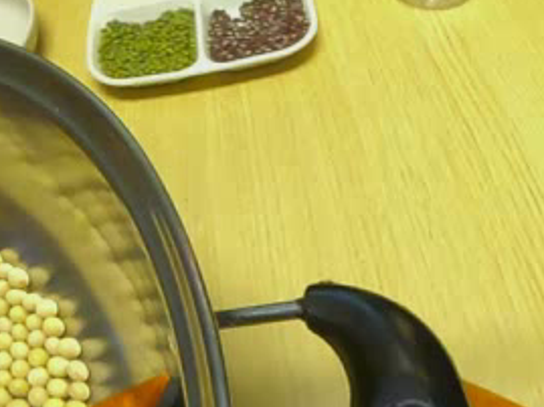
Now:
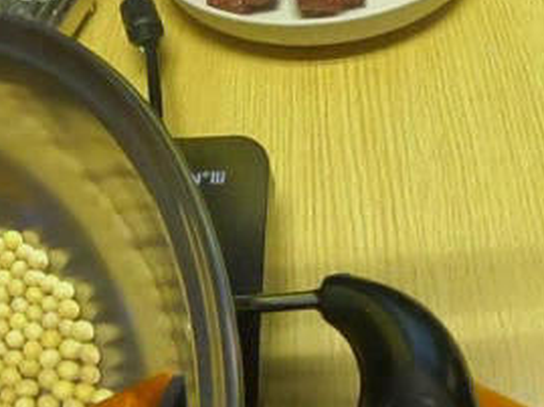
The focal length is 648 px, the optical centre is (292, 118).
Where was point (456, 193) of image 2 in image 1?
out of view
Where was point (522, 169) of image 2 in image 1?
out of view
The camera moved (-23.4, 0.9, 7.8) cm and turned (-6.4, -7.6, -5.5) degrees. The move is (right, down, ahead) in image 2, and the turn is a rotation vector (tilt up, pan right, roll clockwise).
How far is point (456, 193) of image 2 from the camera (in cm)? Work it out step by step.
Same point in image 1: out of view, so can't triangulate
Estimated depth: about 27.3 cm
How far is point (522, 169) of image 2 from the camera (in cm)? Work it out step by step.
Same point in image 1: out of view, so can't triangulate
Estimated depth: about 27.6 cm
